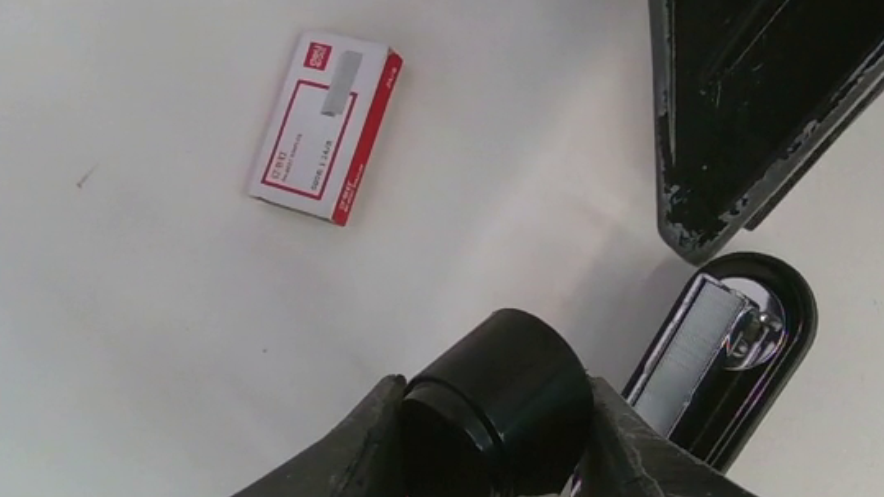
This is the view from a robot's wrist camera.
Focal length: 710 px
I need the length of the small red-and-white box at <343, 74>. 6.7 centimetres
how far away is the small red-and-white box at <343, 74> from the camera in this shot 26.4 centimetres
